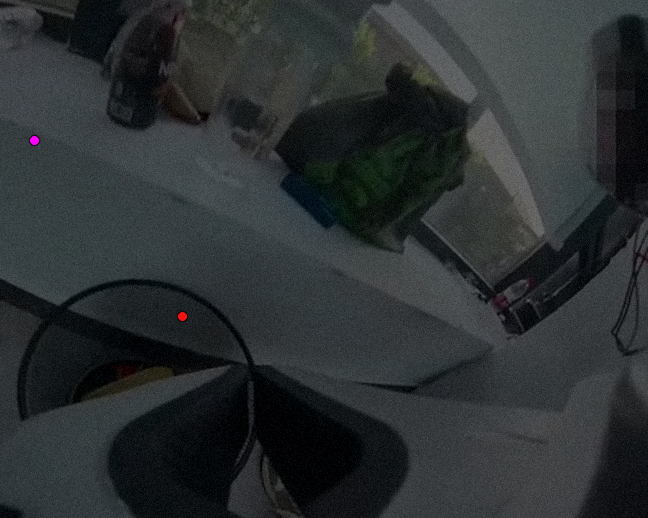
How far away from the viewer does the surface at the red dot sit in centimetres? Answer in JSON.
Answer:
{"estimate_cm": 30.1}
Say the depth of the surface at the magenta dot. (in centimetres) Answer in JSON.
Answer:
{"estimate_cm": 9.5}
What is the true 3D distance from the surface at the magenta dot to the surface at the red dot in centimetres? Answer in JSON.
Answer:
{"estimate_cm": 28.0}
